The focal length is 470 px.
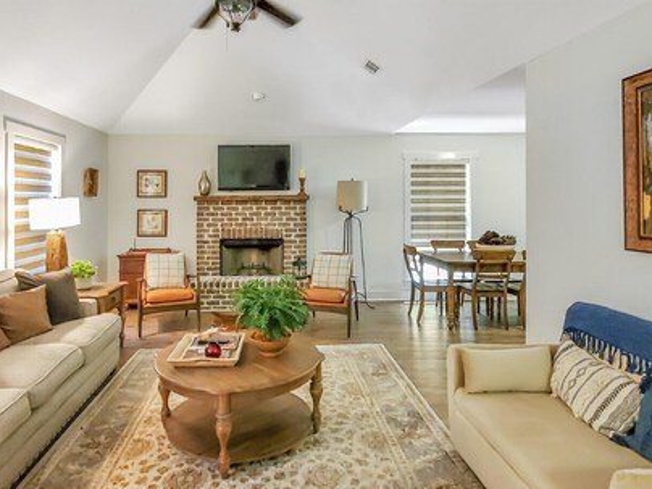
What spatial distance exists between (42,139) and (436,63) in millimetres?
3691

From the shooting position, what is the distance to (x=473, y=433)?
2.35m

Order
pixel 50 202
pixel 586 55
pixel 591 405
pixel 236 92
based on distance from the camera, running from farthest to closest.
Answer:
pixel 236 92 > pixel 50 202 > pixel 586 55 > pixel 591 405

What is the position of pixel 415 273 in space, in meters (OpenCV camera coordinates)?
(1.20, 0.40, 6.56)

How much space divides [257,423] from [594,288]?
2.09 metres

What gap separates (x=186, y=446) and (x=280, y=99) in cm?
433

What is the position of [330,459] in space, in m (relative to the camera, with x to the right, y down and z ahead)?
(0.01, 1.15, 2.52)

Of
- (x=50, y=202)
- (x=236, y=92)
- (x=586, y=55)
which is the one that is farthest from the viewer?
(x=236, y=92)

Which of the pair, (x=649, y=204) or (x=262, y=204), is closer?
(x=649, y=204)

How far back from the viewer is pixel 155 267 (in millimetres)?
5225

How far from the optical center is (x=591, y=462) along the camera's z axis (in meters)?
1.83

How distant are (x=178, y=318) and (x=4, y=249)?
86.6 inches

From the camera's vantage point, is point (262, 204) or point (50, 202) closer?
point (50, 202)

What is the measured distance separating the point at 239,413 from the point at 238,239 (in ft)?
12.7

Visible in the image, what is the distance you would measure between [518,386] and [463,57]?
2489 millimetres

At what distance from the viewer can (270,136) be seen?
656 cm

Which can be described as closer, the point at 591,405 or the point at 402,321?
the point at 591,405

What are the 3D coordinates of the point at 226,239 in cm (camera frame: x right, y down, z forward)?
(-140, -7, 643)

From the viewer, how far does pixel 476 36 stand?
3.36 meters

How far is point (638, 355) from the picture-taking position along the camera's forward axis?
219 centimetres

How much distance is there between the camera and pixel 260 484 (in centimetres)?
225

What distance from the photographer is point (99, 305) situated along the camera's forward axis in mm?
3898

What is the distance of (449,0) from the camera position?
3083mm
